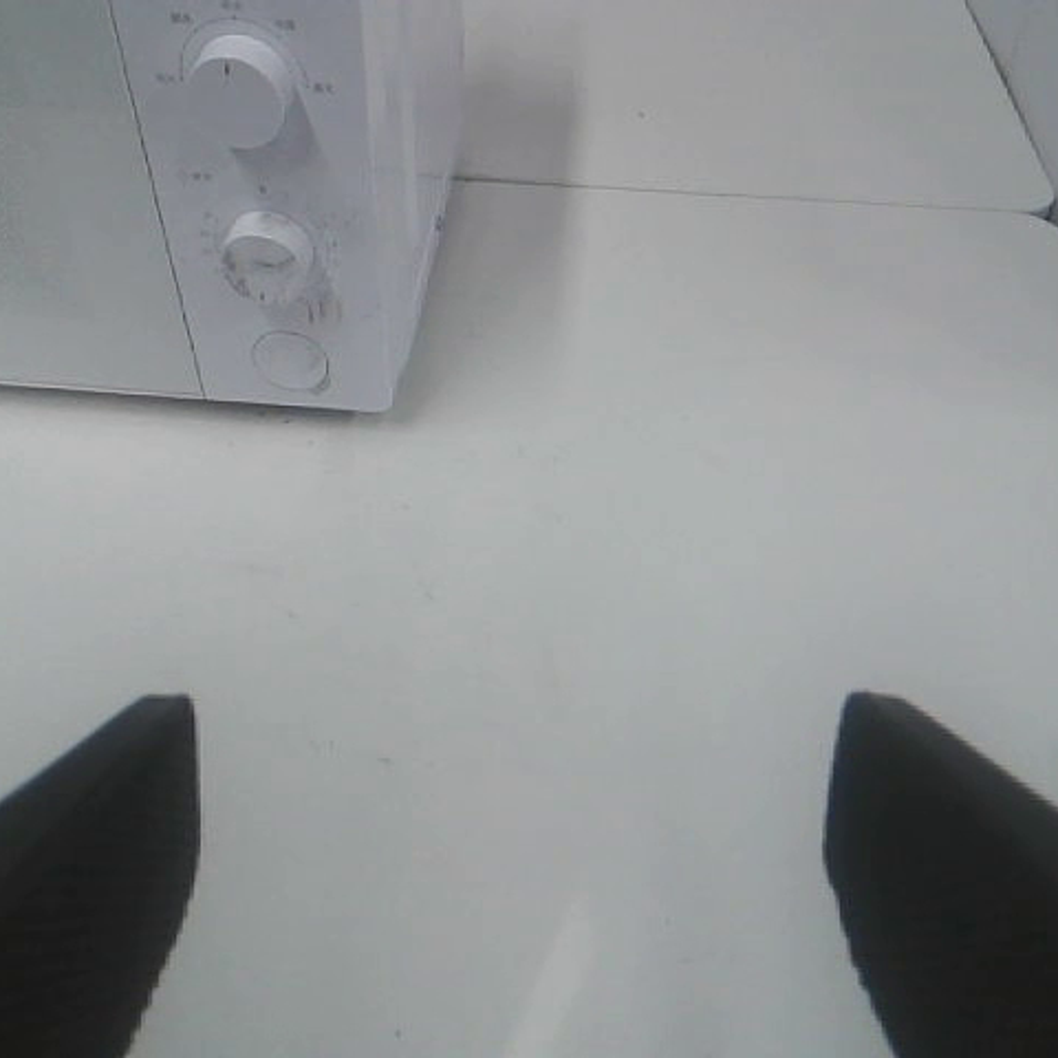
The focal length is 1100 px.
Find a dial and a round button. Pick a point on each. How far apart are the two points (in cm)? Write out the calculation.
Dial: at (270, 254), depth: about 45.6 cm
Round button: at (289, 362), depth: about 52.0 cm
Offset across the image: about 3.8 cm
Depth offset = 52.0 - 45.6 = 6.4 cm
Straight-line distance = sqrt(offset across the image^2 + depth offset^2) = sqrt(3.8^2 + 6.4^2) = 7.4 cm
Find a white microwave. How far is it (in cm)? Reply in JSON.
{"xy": [124, 197], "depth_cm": 46.3}
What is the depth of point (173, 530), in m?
0.508
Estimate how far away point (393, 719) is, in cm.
44.1
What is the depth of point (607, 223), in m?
0.689
